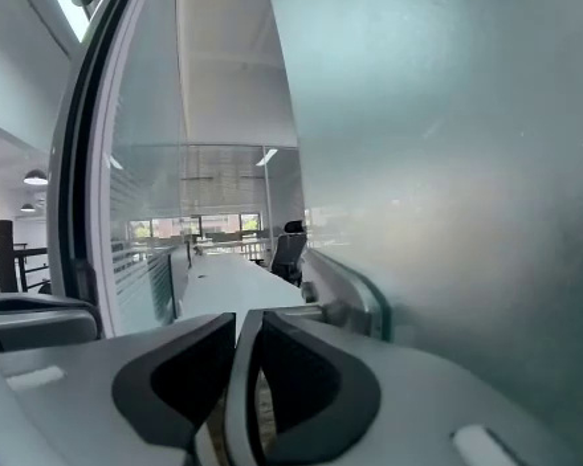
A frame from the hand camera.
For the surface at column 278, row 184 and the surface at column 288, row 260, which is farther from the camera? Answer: The surface at column 278, row 184.
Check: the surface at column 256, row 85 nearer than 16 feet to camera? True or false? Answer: True.
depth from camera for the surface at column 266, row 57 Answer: 8.1 feet.
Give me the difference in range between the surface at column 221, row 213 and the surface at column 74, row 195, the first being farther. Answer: 9.2 feet.
